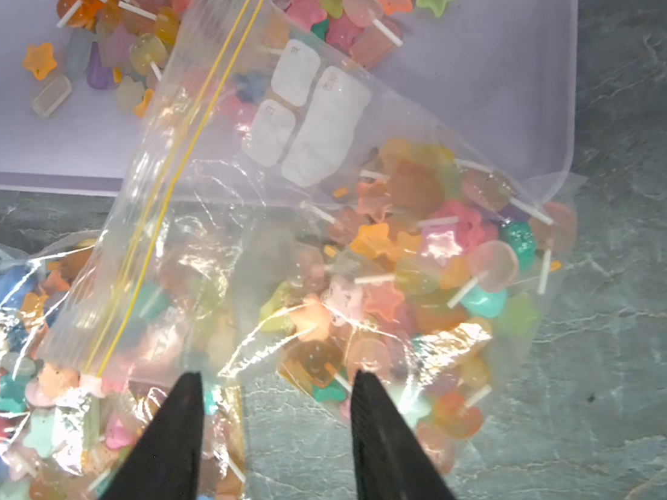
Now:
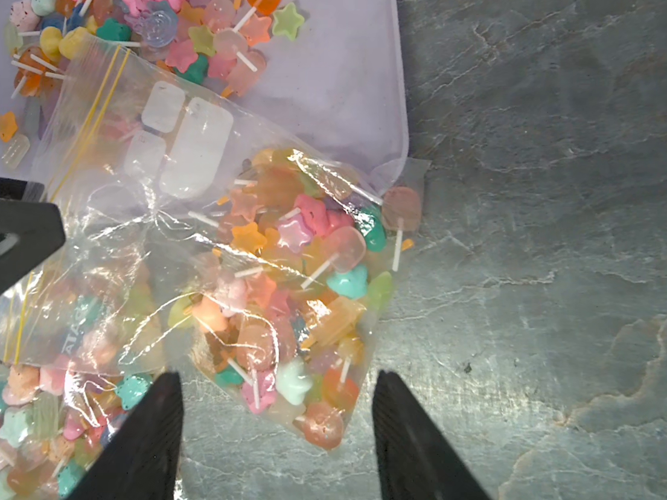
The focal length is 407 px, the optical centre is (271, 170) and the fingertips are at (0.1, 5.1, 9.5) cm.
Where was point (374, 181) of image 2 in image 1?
[526, 193]
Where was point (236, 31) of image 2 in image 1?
out of view
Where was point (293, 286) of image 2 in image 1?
[425, 301]
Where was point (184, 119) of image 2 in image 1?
[316, 91]
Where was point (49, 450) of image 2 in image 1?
[88, 461]
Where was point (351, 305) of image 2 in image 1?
[488, 326]
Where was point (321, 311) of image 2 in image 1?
[477, 336]
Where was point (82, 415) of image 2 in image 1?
[140, 423]
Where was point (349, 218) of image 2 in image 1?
[500, 232]
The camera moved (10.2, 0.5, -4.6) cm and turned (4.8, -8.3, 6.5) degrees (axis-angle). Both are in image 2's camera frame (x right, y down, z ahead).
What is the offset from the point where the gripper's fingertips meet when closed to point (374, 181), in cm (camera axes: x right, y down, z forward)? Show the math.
Same point in image 1: (526, 193)
Lens distortion: small
With the camera's turn undone = (526, 193) rotated by (-4.8, 8.3, -6.5) degrees = (622, 196)
Parallax in x = 622 − 374 = 248 px
Pixels from centre = 622 − 271 = 351 px
Depth = (focal length × move right − pixels from centre × move ahead) ÷ parallax = (407 × 10.2 − 351 × (-4.6)) ÷ 248 = (4151.4 − (-1614.6)) ÷ 248 = 5766 ÷ 248 = 23.2 cm
Right of the camera = (x − centre x) × depth ÷ focal length = (374 − 271) × 23.2 ÷ 407 = 5.9 cm
Down from the camera = (y − centre y) × depth ÷ focal length = (181 − 170) × 23.2 ÷ 407 = 0.6 cm
Offset = (right, down, depth) − fingertips = (5.9, 0.6, 23.2) − (0.1, 5.1, 9.5) = (5.8, -4.5, 13.7) cm
Between the fingers? no
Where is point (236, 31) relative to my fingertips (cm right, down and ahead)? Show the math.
Same point in image 1: out of view, so can't triangulate
Depth ≈ 26.6 cm
Right of the camera ≈ -2.3 cm
Down from the camera ≈ -8.4 cm
Offset = (right, down, depth) − fingertips = (-2.3, -8.4, 26.6) − (0.1, 5.1, 9.5) = (-2.4, -13.5, 17.1) cm
Between the fingers? no
